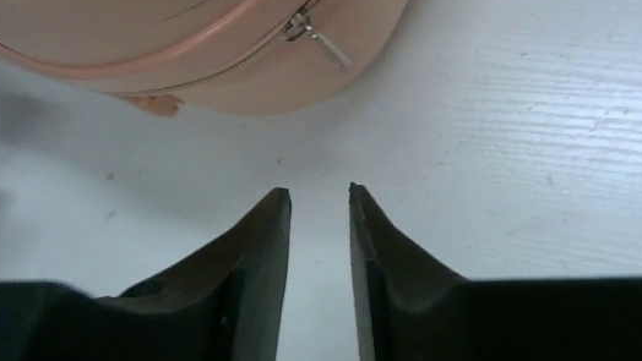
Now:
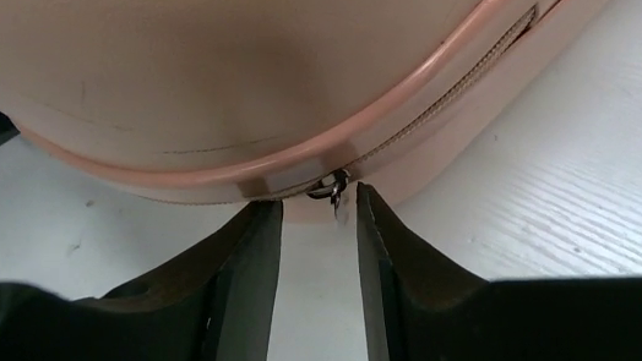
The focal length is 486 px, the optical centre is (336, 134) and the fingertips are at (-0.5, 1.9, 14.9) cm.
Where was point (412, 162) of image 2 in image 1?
[359, 11]
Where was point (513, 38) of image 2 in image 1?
out of view
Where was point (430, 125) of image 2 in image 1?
out of view
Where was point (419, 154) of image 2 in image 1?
out of view
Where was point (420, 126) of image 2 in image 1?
out of view
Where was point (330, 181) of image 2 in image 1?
[297, 21]
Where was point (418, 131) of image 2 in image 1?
out of view
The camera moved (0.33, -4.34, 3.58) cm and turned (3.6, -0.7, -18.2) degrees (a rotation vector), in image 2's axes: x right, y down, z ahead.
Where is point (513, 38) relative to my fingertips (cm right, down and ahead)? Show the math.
In image 1: out of view, so can't triangulate
Depth ≈ 13.4 cm
Right of the camera = (x - centre x) × depth / focal length = (513 - 336) × 13.4 / 486 = 4.9 cm
Down from the camera = (y - centre y) × depth / focal length = (38 - 134) × 13.4 / 486 = -2.6 cm
Offset = (right, down, depth) - fingertips = (4.9, -2.6, 13.4) - (-0.5, 1.9, 14.9) = (5.4, -4.5, -1.5) cm
Between the fingers? no
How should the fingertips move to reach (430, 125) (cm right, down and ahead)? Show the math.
In image 1: out of view, so can't triangulate
Depth ≈ 13.8 cm
Right of the camera = (x - centre x) × depth / focal length = (430 - 336) × 13.8 / 486 = 2.7 cm
Down from the camera = (y - centre y) × depth / focal length = (125 - 134) × 13.8 / 486 = -0.3 cm
Offset = (right, down, depth) - fingertips = (2.7, -0.3, 13.8) - (-0.5, 1.9, 14.9) = (3.2, -2.2, -1.1) cm
Between the fingers? no
